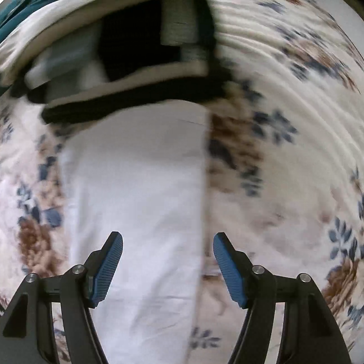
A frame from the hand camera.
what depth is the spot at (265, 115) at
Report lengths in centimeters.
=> Roughly 22.3 centimeters.
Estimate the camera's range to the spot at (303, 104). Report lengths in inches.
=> Roughly 8.7 inches.
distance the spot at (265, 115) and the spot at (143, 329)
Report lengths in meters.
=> Roughly 0.338 meters.
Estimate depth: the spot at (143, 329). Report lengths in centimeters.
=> Roughly 15.0 centimeters.
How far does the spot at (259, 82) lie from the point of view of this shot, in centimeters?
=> Roughly 23.1 centimeters.
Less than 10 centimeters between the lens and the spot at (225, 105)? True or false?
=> False.
